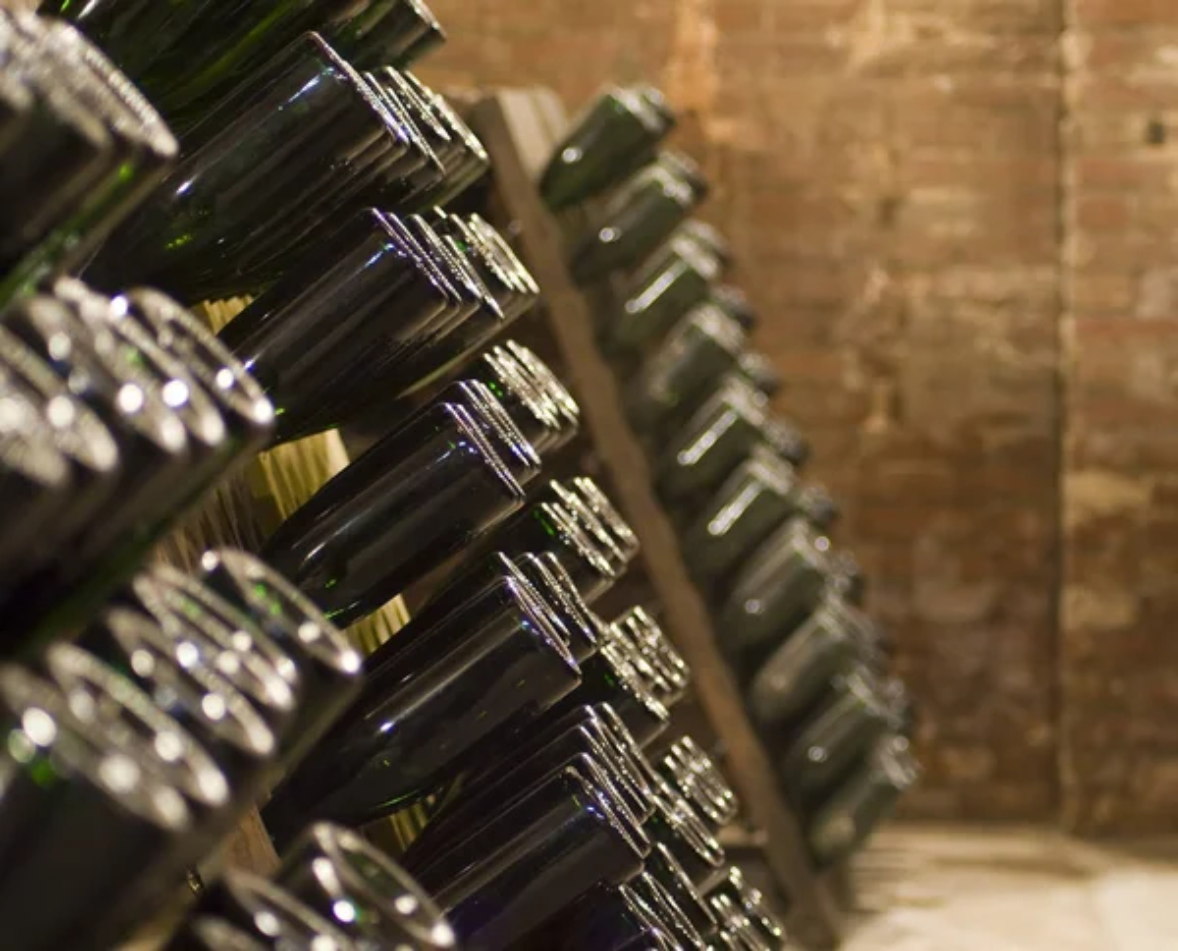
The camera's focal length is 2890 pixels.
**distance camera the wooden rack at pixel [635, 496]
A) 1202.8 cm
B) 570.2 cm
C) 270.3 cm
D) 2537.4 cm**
C

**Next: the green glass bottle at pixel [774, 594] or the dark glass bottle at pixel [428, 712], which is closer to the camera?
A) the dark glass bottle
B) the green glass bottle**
A

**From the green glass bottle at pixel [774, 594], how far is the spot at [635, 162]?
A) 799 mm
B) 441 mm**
B

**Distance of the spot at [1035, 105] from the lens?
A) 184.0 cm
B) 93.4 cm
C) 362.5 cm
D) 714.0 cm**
C

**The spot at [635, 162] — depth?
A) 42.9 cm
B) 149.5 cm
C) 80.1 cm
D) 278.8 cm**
D

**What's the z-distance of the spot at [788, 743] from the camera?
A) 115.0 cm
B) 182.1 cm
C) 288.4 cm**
C

